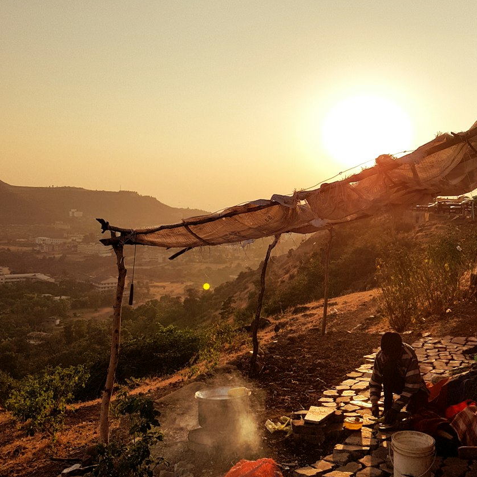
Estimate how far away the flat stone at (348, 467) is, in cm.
550.8
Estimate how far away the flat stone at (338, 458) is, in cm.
573.8
